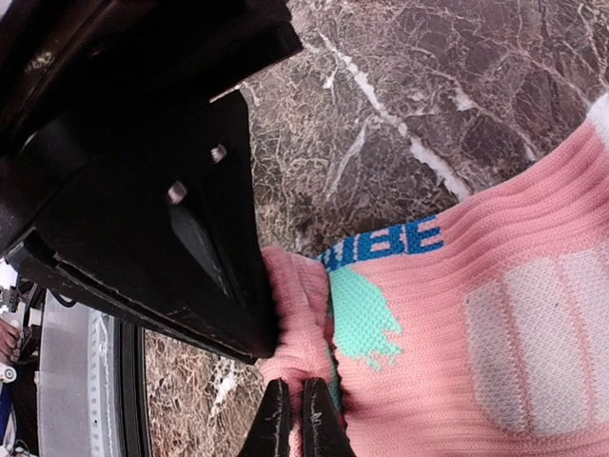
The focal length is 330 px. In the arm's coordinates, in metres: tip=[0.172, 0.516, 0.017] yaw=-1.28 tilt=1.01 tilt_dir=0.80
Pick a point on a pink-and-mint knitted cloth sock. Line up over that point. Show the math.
Pink-and-mint knitted cloth sock: at (463, 326)
Going straight down, the gripper lands at: (296, 394)
Gap right in the picture ≈ 0.052 m
Gap up in the picture ≈ 0.018 m
Picture right, in the arm's axes = (cos(yaw), sin(yaw)) = (cos(-1.28), sin(-1.28)) = (0.287, -0.958)
Picture up, in the arm's axes = (-sin(yaw), cos(yaw)) = (0.958, 0.287)
Move = gap right * picture right + gap up * picture up = 0.052 * (0.287, -0.958) + 0.018 * (0.958, 0.287) = (0.032, -0.045) m
Target = tip + move = (0.172, 0.516) + (0.032, -0.045) = (0.204, 0.471) m
Distance to move = sqrt(0.032^2 + (-0.045)^2) = 0.055 m
Lined up already (within 0.02 m)? 0.055 >= 0.02, so no
